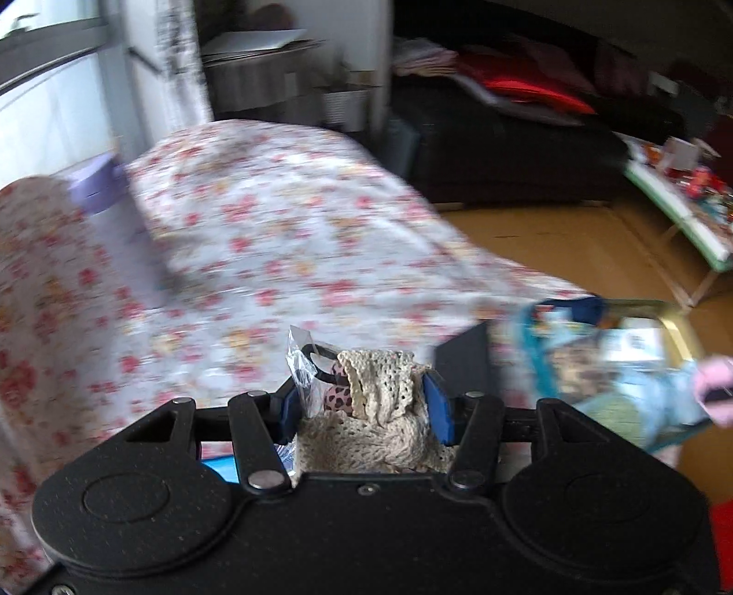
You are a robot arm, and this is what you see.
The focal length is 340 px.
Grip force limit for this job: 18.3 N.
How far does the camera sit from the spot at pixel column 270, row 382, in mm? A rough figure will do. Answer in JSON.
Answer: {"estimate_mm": 296}
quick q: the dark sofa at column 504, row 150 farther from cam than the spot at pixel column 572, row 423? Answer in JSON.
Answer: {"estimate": true}
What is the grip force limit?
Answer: 18.3 N
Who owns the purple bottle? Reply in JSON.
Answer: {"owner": null, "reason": "can't tell from the photo"}
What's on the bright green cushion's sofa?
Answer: The bright cushion on the sofa is red, not green.
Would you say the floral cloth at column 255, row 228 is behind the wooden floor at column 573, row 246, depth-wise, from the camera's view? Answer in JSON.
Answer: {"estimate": false}
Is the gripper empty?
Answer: No, it isn't.
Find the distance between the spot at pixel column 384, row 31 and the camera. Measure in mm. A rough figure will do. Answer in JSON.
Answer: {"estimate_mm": 894}
